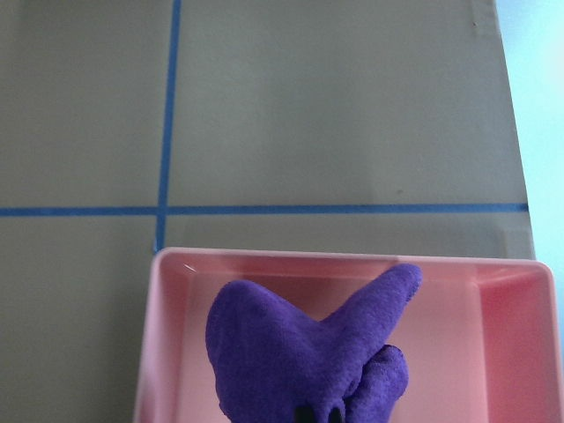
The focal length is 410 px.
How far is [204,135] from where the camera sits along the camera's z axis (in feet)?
1.505

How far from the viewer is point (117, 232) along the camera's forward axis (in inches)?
16.96

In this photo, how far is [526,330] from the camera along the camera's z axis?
362mm

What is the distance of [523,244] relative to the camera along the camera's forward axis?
440 mm

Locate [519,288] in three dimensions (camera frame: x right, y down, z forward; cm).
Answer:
(21.8, 7.2, 37.4)

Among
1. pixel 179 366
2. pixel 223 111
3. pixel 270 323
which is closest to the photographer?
pixel 270 323

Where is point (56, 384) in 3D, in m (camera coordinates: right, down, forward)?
(-0.220, 0.170, 0.395)

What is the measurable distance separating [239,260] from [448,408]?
254 mm

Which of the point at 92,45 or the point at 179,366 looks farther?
the point at 92,45

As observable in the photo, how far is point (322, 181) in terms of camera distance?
45.0cm

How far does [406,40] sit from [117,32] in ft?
1.143

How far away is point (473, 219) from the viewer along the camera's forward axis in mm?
445

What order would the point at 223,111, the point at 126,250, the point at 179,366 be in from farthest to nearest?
the point at 223,111 > the point at 126,250 > the point at 179,366

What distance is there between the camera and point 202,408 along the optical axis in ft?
1.276

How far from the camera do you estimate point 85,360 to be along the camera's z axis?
401mm

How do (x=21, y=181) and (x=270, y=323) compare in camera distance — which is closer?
(x=270, y=323)

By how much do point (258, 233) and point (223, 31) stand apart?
0.826 feet

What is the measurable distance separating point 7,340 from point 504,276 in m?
0.489

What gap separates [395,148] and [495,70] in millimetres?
163

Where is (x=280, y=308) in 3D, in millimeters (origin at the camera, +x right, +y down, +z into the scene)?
(-2, 64, 263)

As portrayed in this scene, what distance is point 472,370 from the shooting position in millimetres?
406

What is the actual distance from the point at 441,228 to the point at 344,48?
0.792 feet

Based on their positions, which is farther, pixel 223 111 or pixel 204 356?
pixel 223 111
